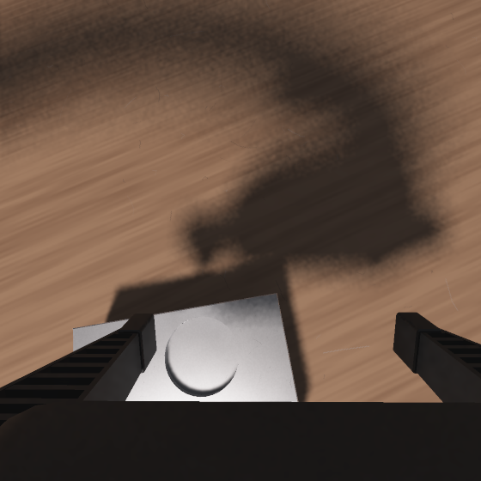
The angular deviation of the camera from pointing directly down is 14 deg.
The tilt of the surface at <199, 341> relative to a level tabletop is 0 deg.
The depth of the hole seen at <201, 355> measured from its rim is 0.3 cm.
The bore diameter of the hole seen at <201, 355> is 3.8 cm.
